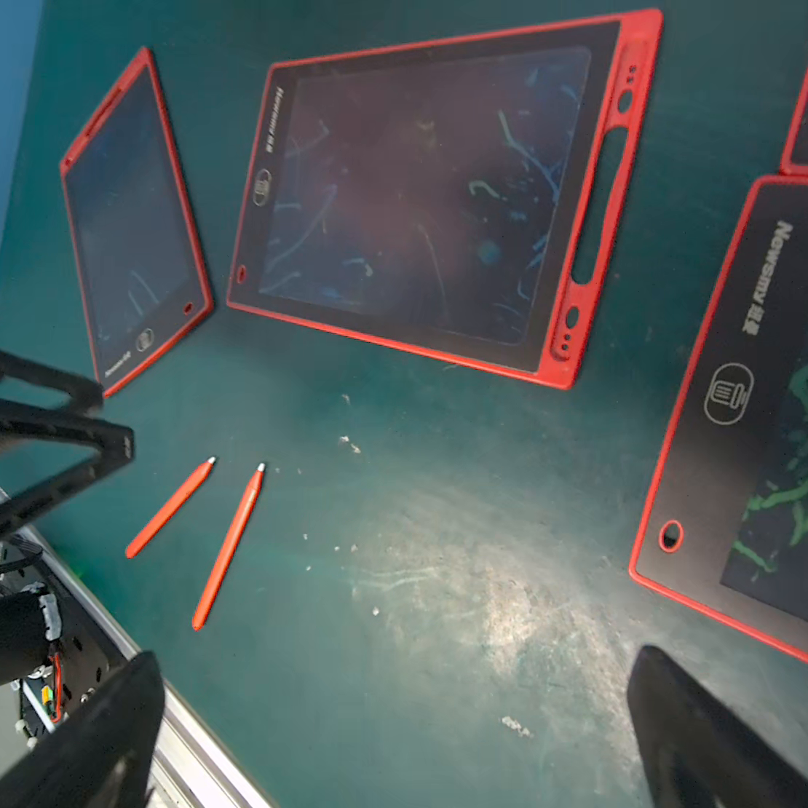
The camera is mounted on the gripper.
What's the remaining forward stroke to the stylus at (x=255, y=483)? 0.188m
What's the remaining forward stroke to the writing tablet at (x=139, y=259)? 0.325m
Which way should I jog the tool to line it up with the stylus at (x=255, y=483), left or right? left
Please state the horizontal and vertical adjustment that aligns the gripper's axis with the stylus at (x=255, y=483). 0.085m left / 0.084m down
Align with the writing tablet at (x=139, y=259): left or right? left
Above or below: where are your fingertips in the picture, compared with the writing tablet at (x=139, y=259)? below
